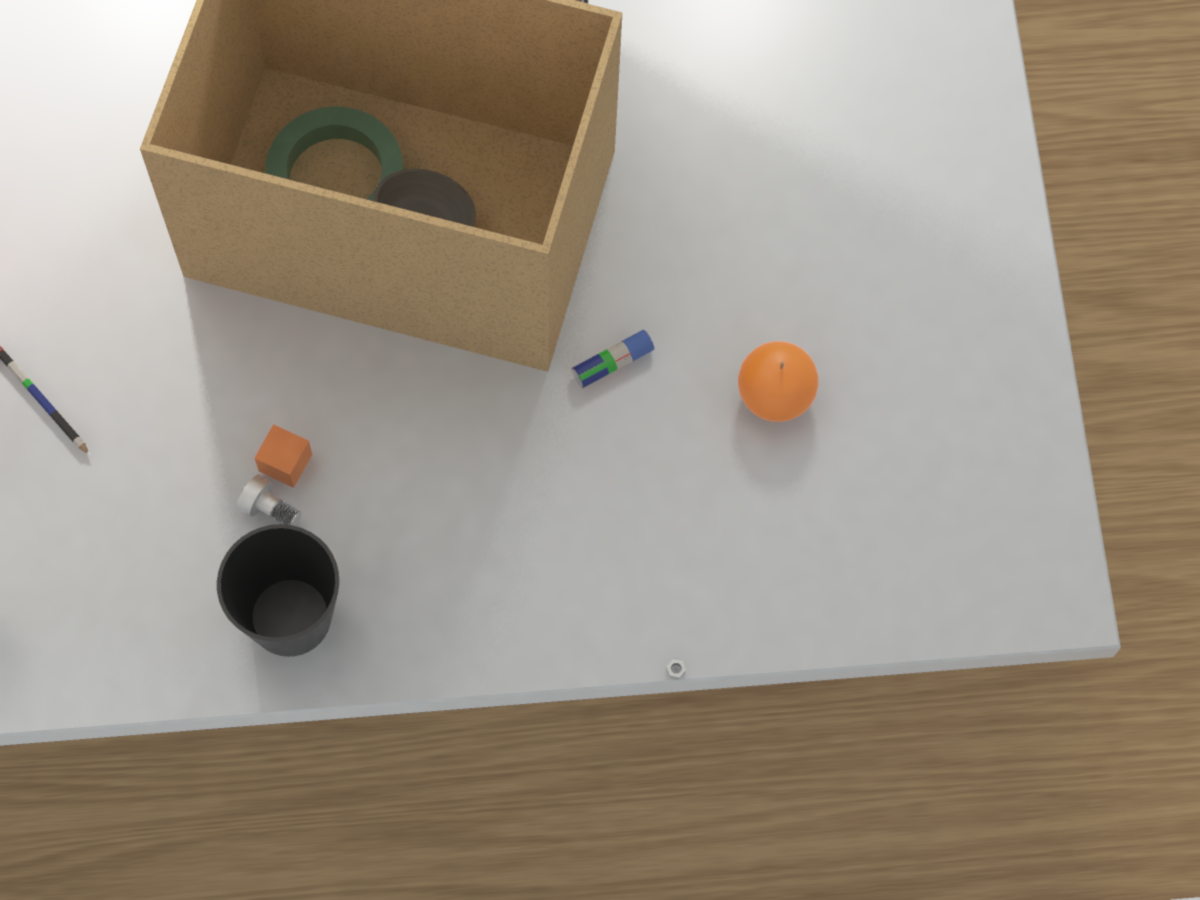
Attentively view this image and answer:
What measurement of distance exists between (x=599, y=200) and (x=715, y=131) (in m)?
0.115

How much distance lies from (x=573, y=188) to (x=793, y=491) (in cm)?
30.5

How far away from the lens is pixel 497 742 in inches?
95.89

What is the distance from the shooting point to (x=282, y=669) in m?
1.815

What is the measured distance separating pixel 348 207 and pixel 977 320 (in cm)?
52.5

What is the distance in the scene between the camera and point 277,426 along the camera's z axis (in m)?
1.849

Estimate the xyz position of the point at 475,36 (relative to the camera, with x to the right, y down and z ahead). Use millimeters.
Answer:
(-94, -314, 1843)

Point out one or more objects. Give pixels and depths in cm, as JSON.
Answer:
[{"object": "cup", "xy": [280, 588], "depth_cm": 183.2}, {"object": "block", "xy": [283, 455], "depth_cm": 184.1}]

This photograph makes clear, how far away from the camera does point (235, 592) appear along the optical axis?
5.841 ft

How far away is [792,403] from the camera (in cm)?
184.8

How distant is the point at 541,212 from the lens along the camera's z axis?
194.6 centimetres

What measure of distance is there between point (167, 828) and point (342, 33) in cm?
89.1

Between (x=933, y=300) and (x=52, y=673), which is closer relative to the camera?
(x=52, y=673)

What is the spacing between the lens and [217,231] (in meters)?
1.818

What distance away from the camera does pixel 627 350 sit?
1.890 metres

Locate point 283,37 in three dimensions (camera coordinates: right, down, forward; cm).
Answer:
(-25.1, -32.7, 192.8)

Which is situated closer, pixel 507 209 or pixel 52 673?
pixel 52 673
